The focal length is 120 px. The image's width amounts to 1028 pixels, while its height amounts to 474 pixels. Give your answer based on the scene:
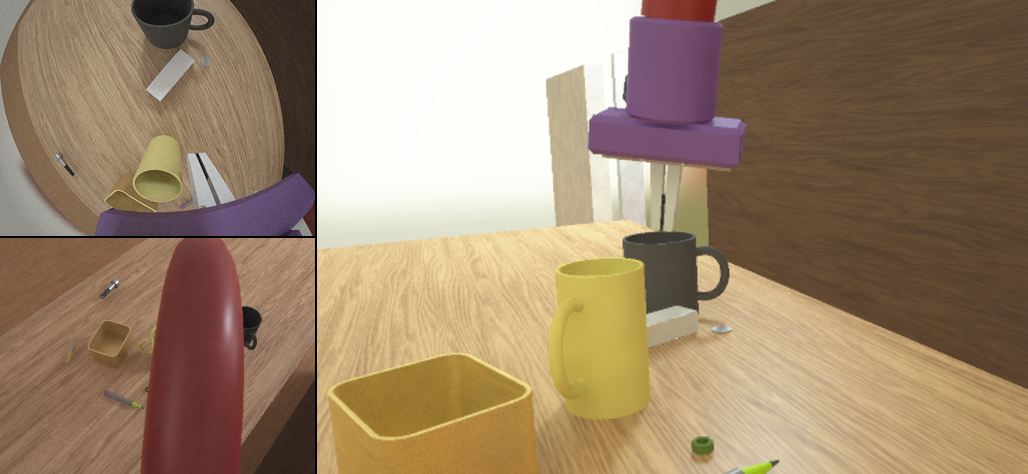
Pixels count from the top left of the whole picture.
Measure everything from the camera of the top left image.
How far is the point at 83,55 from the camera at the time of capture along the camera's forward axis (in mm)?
223

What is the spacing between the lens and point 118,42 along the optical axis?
20.8 cm

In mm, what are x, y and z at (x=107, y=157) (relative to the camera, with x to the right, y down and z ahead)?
(-124, 98, 275)

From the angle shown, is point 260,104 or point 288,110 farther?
point 288,110

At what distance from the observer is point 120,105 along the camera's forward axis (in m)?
0.238

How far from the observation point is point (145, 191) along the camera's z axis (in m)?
0.162

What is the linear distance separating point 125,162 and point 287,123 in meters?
0.671

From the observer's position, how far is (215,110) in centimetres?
21.6

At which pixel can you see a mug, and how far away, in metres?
(158, 180), 0.199 metres

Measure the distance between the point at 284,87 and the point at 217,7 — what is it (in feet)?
1.349

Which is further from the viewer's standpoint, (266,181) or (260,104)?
(266,181)

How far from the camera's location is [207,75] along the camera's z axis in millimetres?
203

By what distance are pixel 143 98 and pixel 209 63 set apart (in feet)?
0.464

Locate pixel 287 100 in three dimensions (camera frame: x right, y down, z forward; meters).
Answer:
(0.529, -0.071, 0.295)

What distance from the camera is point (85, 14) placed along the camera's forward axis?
195 mm

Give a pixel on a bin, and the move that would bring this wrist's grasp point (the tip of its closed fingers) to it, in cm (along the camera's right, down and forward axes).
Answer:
(126,200), offset (-12.3, 19.5, 17.3)

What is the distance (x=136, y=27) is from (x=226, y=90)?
0.217 m

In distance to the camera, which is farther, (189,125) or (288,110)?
(288,110)

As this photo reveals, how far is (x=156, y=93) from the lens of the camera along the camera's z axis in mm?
201

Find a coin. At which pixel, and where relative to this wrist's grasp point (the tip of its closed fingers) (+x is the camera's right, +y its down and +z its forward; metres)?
(206, 61), offset (0.052, -0.140, 0.087)

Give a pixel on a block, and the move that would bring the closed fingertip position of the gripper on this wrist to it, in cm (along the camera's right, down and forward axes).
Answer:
(170, 74), offset (-1.5, -10.6, 8.3)

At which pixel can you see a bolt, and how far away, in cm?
(59, 158), 28.7 cm
